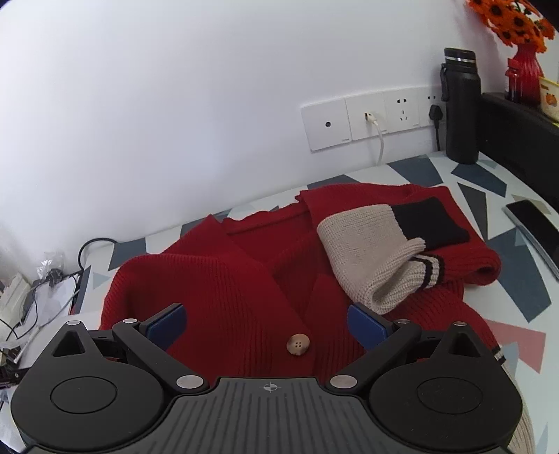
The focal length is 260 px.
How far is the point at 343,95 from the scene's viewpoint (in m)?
0.388

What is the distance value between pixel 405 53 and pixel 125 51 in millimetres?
493

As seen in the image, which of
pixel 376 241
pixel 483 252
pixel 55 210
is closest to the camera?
pixel 483 252

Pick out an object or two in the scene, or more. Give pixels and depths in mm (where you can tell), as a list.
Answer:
- cloth (401, 239)
- red cardigan (224, 279): 306 mm
- white wall (175, 105): 372 mm
- dark phone (535, 224)
- black flask (461, 108): 333 mm
- white cable (381, 147)

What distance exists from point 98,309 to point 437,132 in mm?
744

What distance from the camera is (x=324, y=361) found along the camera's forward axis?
221mm

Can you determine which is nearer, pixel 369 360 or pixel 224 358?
pixel 369 360

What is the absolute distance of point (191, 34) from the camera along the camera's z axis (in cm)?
30.0

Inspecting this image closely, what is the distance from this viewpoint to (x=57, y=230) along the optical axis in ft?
1.554

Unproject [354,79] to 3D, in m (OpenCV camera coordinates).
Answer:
(0.147, -0.286, 0.370)

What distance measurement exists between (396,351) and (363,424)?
0.034 meters

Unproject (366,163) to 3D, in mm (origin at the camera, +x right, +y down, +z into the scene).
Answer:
(189, -157, 470)

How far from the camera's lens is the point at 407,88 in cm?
37.8

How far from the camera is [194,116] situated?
0.390 metres

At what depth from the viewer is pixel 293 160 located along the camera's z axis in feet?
1.491

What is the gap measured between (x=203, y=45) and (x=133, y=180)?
0.278 m

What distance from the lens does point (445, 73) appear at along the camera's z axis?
315 millimetres

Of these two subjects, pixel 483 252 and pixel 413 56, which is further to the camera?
pixel 413 56
